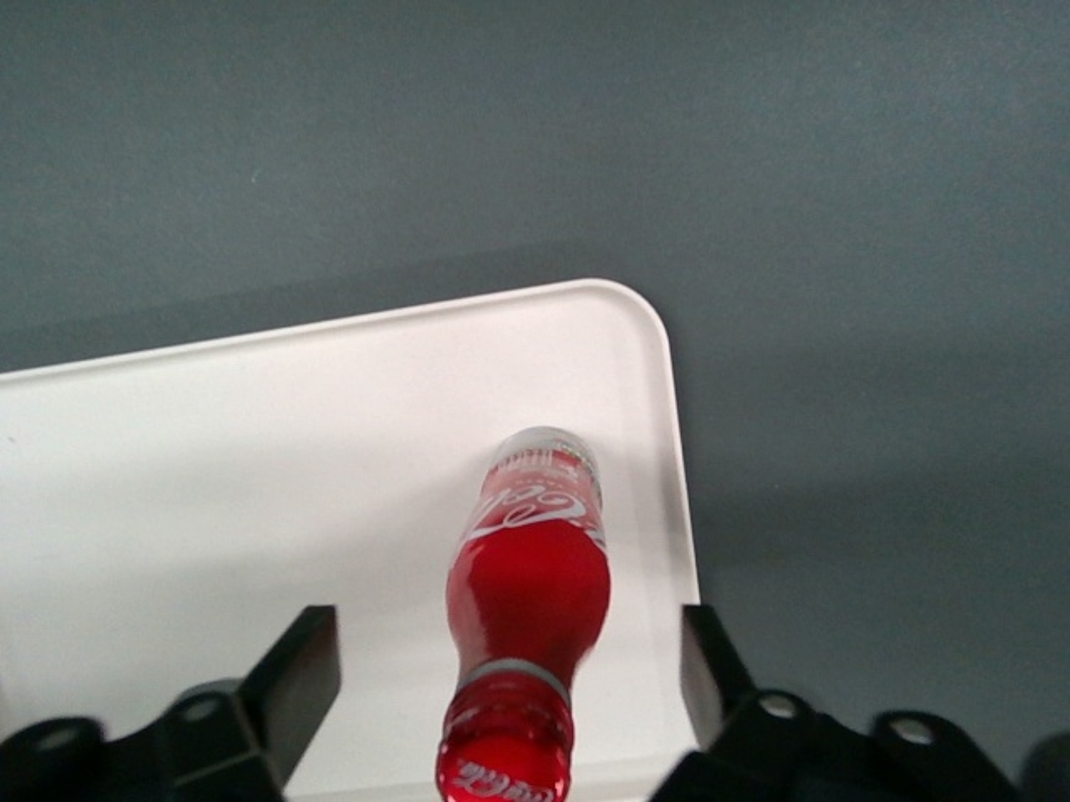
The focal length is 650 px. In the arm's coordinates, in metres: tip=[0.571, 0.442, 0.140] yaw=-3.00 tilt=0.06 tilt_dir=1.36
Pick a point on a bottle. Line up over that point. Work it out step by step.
Bottle: pixel (529, 575)
Spot straight below the gripper: (503, 615)
Error right in the image ≈ 0.005 m
Error up in the image ≈ 0.001 m
Image right, in the arm's axes = (cos(yaw), sin(yaw)) = (cos(-3.00), sin(-3.00)) = (-0.990, -0.141)
Image up, in the arm's axes = (-sin(yaw), cos(yaw)) = (0.141, -0.990)
Move = error right × image right + error up × image up = 0.005 × (-0.990, -0.141) + 0.001 × (0.141, -0.990) = (-0.005, -0.002) m
Target = tip + move = (0.571, 0.442) + (-0.005, -0.002) = (0.566, 0.440) m
Distance to move = √((-0.005)² + (-0.002)²) = 0.005 m
Lined up before moving (within 0.02 m)? 0.005 < 0.02, so yes
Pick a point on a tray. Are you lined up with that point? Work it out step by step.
Tray: pixel (198, 492)
Spot straight below the gripper: (503, 615)
Error right in the image ≈ -0.162 m
Error up in the image ≈ -0.015 m (measured in the arm's xy plane; from this camera angle, the point appears above the landing spot)
Image right, in the arm's axes = (cos(yaw), sin(yaw)) = (cos(-3.00), sin(-3.00)) = (-0.990, -0.141)
Image up, in the arm's axes = (-sin(yaw), cos(yaw)) = (0.141, -0.990)
Move = error right × image right + error up × image up = -0.162 × (-0.990, -0.141) + (-0.015) × (0.141, -0.990) = (0.158, 0.038) m
Target = tip + move = (0.571, 0.442) + (0.158, 0.038) = (0.729, 0.480) m
Distance to move = √(0.158² + 0.038²) = 0.163 m
Lined up (within 0.02 m)? 0.163 ≥ 0.02, so no
